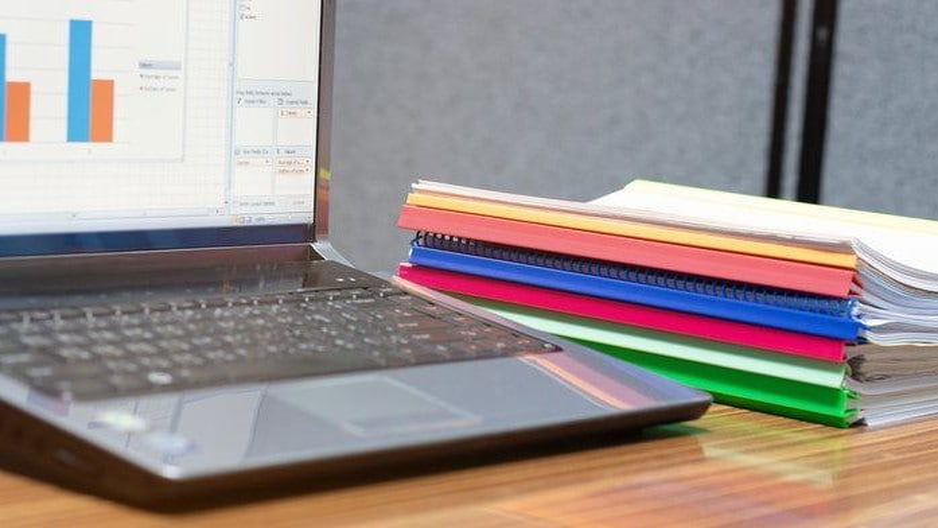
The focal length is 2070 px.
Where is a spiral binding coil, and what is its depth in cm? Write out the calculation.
Position in the image: (638, 276)
Endpoints: (416, 236), (848, 309)
Apparent span = √((848 - 416)² + (309 - 236)²) = 438 px
True span ≈ 25.0 cm
Depth = focal length · true span / apparent span = 2070 · 25.0 / 438 = 118.2 cm
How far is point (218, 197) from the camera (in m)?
1.20
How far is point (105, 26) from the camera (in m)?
1.13
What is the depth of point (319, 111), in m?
1.24
